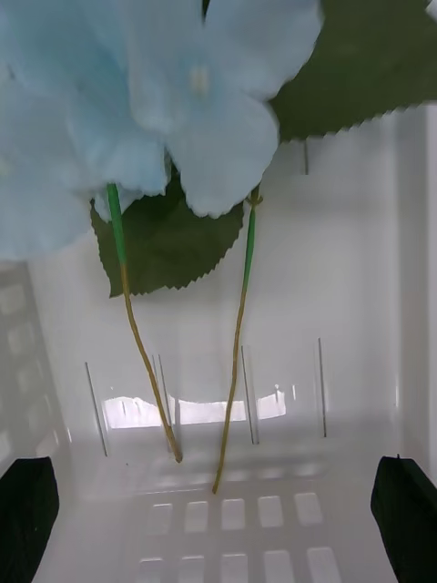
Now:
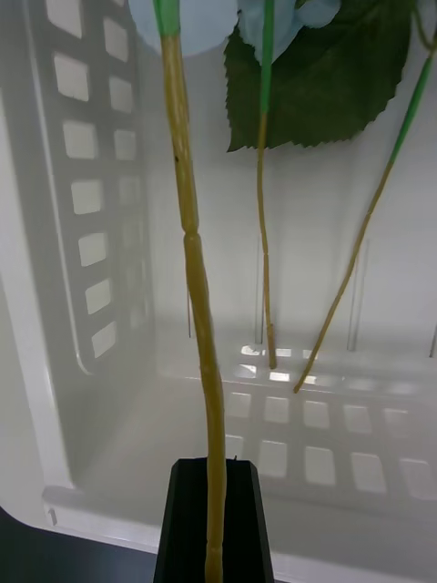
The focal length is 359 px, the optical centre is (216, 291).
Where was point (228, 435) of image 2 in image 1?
[146, 560]
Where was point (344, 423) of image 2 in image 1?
[259, 518]
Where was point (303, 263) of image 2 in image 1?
[197, 374]
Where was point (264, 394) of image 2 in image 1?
[185, 501]
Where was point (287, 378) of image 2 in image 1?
[204, 480]
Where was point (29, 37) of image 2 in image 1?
out of view
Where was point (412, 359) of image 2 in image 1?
[310, 442]
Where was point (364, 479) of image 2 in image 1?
[275, 582]
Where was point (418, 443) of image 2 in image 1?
[323, 527]
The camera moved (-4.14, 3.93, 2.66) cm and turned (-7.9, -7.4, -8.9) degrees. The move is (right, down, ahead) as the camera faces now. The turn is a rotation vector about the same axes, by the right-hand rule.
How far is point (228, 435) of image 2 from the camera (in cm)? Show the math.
Same point in image 1: (146, 560)
Lens distortion: too large to triangulate
Estimated depth ≈ 21.3 cm
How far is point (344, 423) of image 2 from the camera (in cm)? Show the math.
Same point in image 1: (259, 518)
Lens distortion: small
Without the rotation = (259, 518) rotated by (7.9, 7.4, 8.9) degrees = (272, 464)
Disparity in x = 272 - 344 = -72 px
Pixels from centre = 272 - 216 = 56 px
Depth = (focal length · move right - pixels from centre · move ahead) / disparity = (359 · (-4.14) - 56 · 2.66) / (-72) = (-1486.26 - 148.96) / (-72) = -1635.22 / (-72) = 22.7 cm
